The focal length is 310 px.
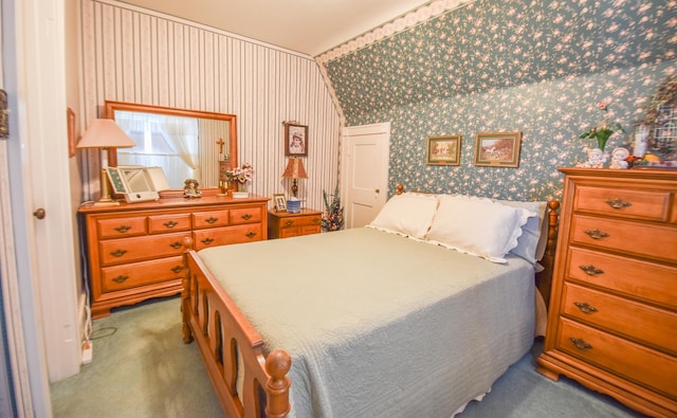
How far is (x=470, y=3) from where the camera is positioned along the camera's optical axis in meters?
2.35

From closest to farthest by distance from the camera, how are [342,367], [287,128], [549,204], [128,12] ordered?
[342,367], [549,204], [128,12], [287,128]

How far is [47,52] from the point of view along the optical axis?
5.16 ft

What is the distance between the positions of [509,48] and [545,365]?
226cm

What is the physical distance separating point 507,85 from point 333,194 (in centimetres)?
257

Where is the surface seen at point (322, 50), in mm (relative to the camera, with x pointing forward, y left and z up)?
(3783, 200, 1938)

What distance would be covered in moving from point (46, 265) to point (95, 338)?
800 millimetres

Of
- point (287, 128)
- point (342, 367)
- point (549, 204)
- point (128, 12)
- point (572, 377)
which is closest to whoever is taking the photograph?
point (342, 367)

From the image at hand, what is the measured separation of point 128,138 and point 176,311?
59.7 inches

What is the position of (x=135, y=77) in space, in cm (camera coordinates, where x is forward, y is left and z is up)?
(294, 192, 124)

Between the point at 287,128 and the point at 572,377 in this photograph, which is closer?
the point at 572,377

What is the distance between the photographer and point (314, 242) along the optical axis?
235cm

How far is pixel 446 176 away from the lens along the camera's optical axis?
3.17 m

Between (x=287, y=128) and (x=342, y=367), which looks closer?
(x=342, y=367)

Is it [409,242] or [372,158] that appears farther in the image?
[372,158]

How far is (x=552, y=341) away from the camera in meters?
1.94

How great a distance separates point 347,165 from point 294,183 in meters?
0.82

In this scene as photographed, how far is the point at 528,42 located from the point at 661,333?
6.56 ft

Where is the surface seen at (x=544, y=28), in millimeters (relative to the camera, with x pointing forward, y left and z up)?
(2152, -1430, 1257)

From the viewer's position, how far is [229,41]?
11.1 feet

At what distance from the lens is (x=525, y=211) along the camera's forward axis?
7.29 ft

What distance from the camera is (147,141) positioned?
9.82 feet

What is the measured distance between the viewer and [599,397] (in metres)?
1.76
